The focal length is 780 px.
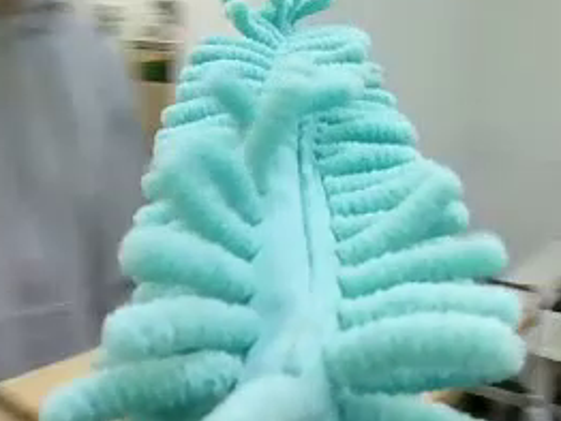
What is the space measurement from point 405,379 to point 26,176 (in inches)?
27.35

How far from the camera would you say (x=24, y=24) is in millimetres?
742

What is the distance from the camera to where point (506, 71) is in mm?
3370

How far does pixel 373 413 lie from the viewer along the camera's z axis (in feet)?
0.290

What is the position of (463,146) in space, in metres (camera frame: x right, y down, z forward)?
(0.819, -0.277, 3.393)

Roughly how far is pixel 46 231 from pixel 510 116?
9.789ft

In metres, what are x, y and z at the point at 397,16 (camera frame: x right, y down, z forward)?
(0.428, -0.700, 2.730)

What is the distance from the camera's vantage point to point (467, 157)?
344.3 cm

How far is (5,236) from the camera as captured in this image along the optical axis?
709 mm

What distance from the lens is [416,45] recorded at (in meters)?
2.896

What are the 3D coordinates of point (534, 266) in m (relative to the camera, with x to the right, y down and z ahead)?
(0.870, 0.201, 2.571)

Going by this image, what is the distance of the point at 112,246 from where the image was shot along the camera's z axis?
84.6 centimetres

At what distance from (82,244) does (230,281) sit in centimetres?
72.5

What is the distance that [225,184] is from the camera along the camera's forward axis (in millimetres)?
114

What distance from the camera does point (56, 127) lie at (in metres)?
0.761
